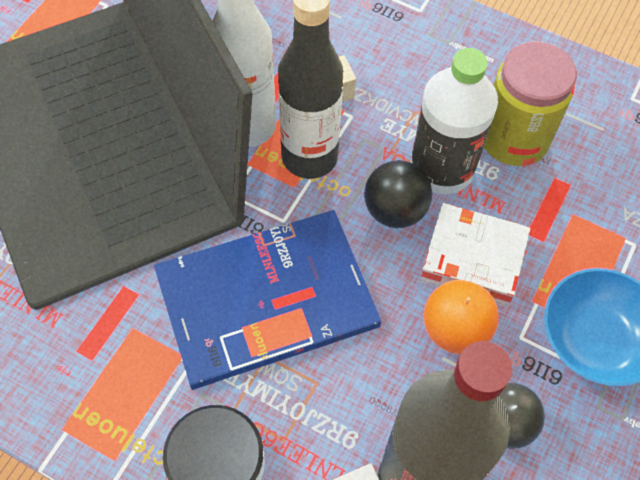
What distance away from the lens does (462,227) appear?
83.3cm

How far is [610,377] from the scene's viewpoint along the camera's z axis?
30.69 inches

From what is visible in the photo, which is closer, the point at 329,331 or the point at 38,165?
the point at 329,331

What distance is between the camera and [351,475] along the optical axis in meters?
0.711

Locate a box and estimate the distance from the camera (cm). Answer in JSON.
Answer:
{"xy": [476, 252], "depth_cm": 82.0}

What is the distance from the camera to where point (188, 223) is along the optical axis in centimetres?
84.9

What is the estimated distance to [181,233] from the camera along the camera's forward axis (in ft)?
2.768

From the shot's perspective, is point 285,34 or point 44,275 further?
point 285,34

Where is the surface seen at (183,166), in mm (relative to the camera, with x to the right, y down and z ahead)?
(-139, -75, 878)

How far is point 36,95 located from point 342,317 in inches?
16.20

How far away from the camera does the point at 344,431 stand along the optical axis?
76.7cm

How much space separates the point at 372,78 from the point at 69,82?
0.329 meters

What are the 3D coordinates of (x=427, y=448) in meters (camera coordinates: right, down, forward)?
(0.070, 0.135, 0.557)

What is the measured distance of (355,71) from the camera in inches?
37.62

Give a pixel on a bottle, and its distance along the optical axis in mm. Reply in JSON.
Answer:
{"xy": [455, 122], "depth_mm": 778}

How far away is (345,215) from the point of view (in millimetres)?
870

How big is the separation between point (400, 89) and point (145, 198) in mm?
303

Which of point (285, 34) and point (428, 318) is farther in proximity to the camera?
point (285, 34)

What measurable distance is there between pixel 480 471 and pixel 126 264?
413mm
